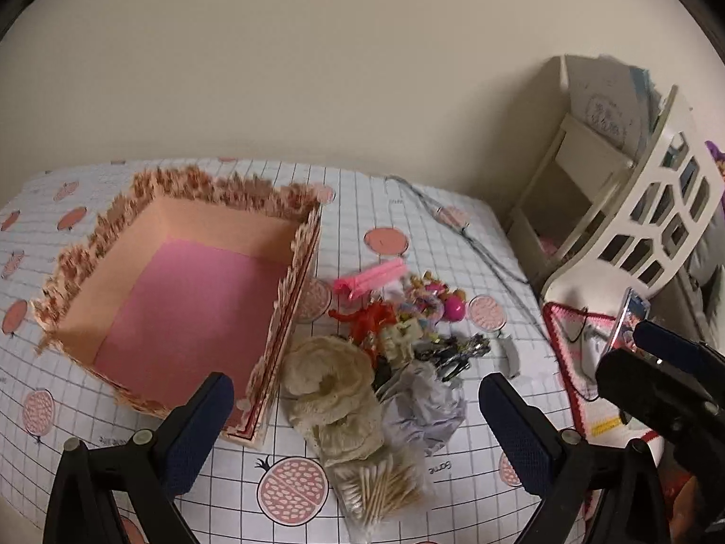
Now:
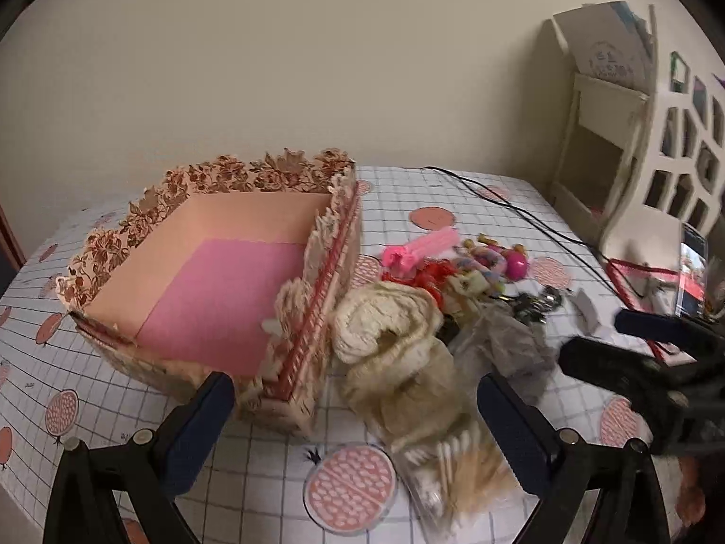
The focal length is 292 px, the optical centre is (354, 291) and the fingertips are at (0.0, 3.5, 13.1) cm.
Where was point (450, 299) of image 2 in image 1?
[387, 343]
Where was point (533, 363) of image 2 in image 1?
[444, 416]
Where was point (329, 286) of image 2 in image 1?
[284, 337]
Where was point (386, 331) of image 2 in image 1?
[327, 376]
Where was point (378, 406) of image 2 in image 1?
[316, 433]
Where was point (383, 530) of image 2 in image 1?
[317, 524]
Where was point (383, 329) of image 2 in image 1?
[325, 375]
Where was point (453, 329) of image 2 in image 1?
[386, 370]
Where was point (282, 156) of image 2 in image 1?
[250, 179]
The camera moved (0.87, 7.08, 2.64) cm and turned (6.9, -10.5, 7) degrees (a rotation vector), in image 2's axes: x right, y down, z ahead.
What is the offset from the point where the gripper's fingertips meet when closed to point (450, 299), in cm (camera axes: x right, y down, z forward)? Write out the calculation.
In image 1: (387, 343)
Lens distortion: small
With the camera's turn undone = (387, 343) rotated by (-6.9, 10.5, -7) degrees = (454, 375)
Parallax in y = 375 - 299 = 76 px
Pixels from centre = 375 - 291 = 84 px
Depth = (focal length * move down - pixels from centre * move ahead) / parallax = (292 * 7.08 - 84 * 2.64) / 76 = (2067.36 - 221.76) / 76 = 1845.6 / 76 = 24.3 cm
Right of the camera ≈ 8.3 cm
Down from the camera ≈ 0.7 cm
From the fingertips = (right, down, depth) - fingertips = (8.3, 0.7, 24.3) - (0.0, 3.5, 13.1) = (8.3, -2.8, 11.2) cm
If I closed now, would that point be between the fingertips? no
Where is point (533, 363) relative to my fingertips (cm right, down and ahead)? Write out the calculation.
In image 1: (444, 416)
Lens distortion: significant, but it mostly cancels in the depth
With the camera's turn undone = (444, 416) rotated by (-6.9, 10.5, -7) degrees = (535, 456)
Parallax in y = 456 - 363 = 93 px
Pixels from centre = 456 - 291 = 165 px
Depth = (focal length * move down - pixels from centre * move ahead) / parallax = (292 * 7.08 - 165 * 2.64) / 93 = (2067.36 - 435.6) / 93 = 1631.76 / 93 = 17.5 cm
Right of the camera ≈ 12.8 cm
Down from the camera ≈ 5.1 cm
From the fingertips = (right, down, depth) - fingertips = (12.8, 5.1, 17.5) - (0.0, 3.5, 13.1) = (12.8, 1.6, 4.4) cm
If I closed now, would that point be between the fingertips? no
